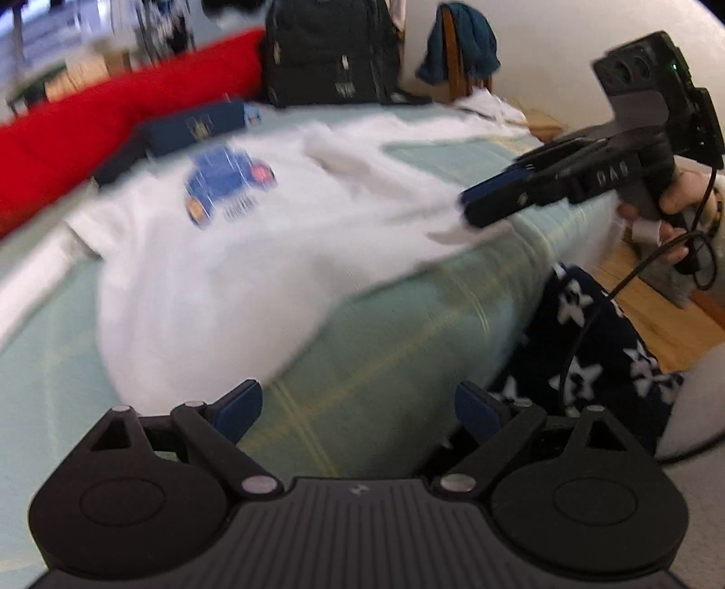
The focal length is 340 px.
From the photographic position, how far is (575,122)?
1.19 meters

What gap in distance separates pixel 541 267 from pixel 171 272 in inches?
14.02

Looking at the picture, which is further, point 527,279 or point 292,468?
point 527,279

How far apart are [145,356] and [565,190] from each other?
11.16 inches

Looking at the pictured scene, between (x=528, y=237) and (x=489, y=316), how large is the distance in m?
0.14

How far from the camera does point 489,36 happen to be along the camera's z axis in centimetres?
100.4

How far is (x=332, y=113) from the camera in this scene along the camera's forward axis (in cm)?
65.9

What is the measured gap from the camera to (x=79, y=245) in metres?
0.26

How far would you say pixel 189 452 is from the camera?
77mm

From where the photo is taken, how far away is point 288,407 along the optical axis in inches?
7.30

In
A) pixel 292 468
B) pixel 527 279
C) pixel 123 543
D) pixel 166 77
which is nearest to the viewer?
pixel 123 543

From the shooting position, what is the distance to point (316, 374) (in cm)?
20.1

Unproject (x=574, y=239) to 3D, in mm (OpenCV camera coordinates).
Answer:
(289, -89, 382)

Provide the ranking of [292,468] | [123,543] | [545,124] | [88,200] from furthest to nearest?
[545,124] → [88,200] → [292,468] → [123,543]

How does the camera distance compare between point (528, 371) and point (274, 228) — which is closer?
point (274, 228)

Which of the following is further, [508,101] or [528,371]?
[508,101]

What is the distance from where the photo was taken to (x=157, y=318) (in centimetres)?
22.7

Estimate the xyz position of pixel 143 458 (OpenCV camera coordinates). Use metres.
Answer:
(-0.049, 0.035, 0.060)

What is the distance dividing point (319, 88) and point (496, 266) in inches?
26.52

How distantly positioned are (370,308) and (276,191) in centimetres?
17.5

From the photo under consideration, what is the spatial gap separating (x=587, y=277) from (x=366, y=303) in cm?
31.7

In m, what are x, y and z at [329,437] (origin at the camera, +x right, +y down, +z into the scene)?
(-0.016, 0.072, 0.175)

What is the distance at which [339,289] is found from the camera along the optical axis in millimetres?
249
